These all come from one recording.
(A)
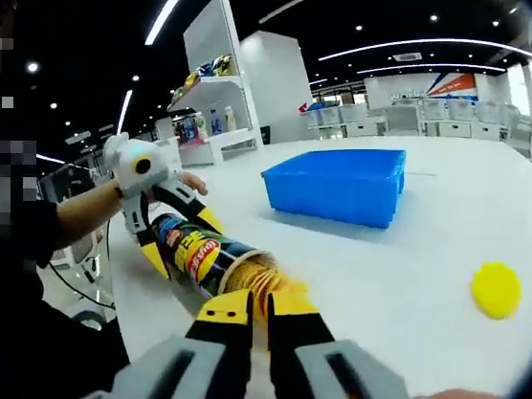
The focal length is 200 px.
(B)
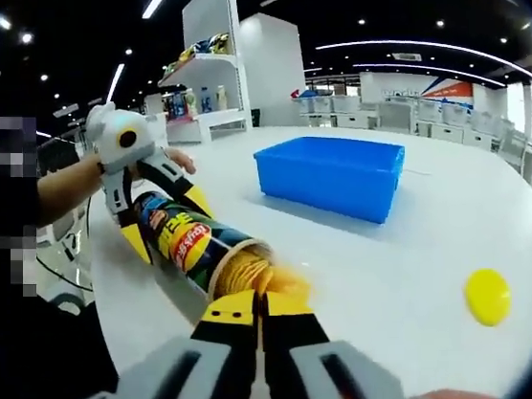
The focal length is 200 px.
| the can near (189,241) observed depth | 14.8 cm |
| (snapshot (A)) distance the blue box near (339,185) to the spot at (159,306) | 27.5 cm |
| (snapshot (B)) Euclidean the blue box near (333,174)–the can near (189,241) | 19.0 cm |
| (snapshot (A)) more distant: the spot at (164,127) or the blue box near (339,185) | The spot at (164,127) |
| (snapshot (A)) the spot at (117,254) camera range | 32.8 cm |
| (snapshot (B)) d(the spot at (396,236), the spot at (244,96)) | 126.6 cm |
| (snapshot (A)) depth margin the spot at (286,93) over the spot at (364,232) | 268.5 cm |
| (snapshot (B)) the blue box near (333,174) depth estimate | 24.9 cm |
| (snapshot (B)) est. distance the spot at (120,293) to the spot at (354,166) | 31.5 cm |
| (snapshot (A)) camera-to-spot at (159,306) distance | 19.1 cm |
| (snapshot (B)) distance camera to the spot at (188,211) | 19.0 cm |
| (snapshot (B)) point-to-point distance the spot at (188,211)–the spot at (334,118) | 269.0 cm |
